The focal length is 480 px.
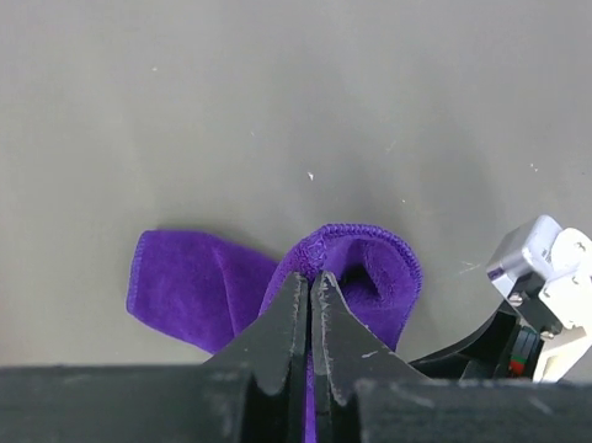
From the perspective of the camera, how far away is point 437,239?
0.387 meters

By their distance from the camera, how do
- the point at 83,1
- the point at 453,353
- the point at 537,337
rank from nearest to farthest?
the point at 537,337 < the point at 453,353 < the point at 83,1

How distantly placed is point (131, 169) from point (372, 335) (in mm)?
344

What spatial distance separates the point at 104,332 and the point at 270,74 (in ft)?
0.825

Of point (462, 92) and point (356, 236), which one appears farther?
point (462, 92)

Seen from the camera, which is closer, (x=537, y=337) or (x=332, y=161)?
(x=537, y=337)

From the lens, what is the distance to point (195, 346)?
0.390m

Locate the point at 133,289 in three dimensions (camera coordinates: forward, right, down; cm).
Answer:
(36.8, -12.3, 5.2)

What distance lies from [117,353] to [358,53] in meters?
0.315

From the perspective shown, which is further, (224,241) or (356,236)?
(224,241)

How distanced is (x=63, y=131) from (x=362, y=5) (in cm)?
27.0

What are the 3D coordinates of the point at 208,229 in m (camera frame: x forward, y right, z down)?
(0.394, -0.071, 0.006)

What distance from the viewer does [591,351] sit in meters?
0.378

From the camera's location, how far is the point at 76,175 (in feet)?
1.312

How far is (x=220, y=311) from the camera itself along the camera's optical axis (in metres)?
0.365

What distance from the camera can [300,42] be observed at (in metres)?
0.398

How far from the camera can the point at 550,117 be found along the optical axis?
38.8 cm

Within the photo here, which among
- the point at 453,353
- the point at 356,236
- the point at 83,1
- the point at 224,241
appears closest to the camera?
the point at 356,236

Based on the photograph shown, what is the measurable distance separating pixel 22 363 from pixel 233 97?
278 millimetres

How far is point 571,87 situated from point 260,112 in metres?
0.258

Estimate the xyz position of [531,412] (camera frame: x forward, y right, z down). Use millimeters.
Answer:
(32, 16, 13)

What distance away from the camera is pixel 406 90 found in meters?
0.393

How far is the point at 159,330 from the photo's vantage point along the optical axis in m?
0.378
